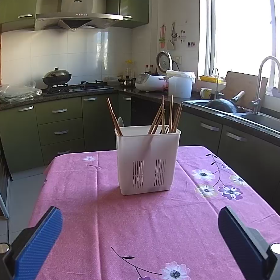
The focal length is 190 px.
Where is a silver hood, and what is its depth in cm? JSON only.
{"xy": [77, 14], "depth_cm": 143.1}
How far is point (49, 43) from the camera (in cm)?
176.0
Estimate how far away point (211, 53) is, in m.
1.582
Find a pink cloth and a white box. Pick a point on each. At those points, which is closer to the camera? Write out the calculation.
Pink cloth: pixel (160, 231), depth ≈ 36.1 cm
White box: pixel (148, 162), depth ≈ 43.3 cm
Compare the depths: 36.1 < 43.3
Closer: pink cloth
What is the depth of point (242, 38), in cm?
124.9
